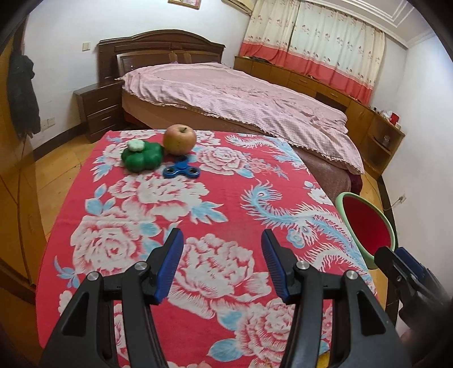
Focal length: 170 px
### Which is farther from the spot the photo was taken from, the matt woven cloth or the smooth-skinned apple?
Farther: the smooth-skinned apple

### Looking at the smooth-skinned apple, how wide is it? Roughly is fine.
Around 0.07m, I'd say.

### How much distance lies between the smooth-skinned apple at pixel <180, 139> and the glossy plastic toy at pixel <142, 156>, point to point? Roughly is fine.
I get 0.08m.

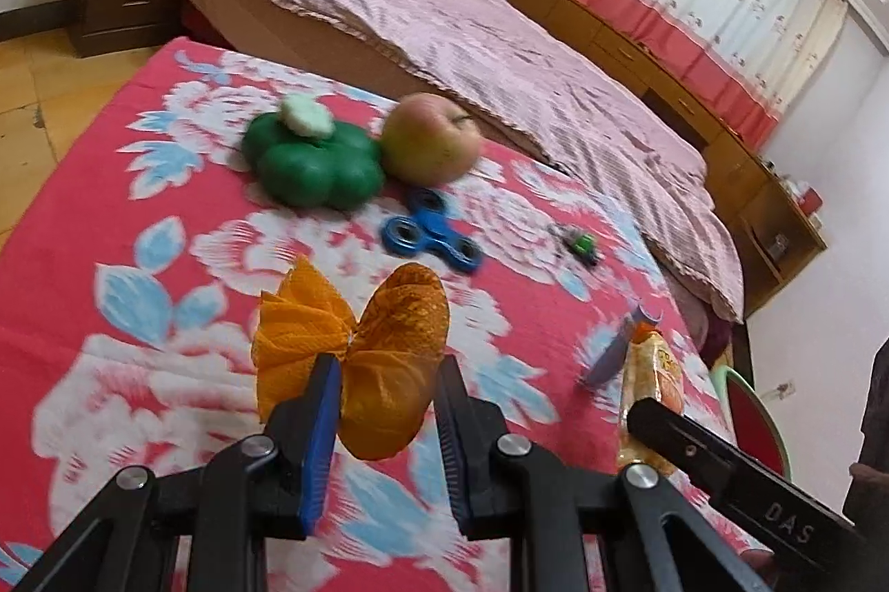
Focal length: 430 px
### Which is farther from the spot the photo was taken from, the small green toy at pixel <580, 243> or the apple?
Farther: the small green toy

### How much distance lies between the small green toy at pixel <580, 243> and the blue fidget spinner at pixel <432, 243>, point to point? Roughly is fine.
I get 0.16m.

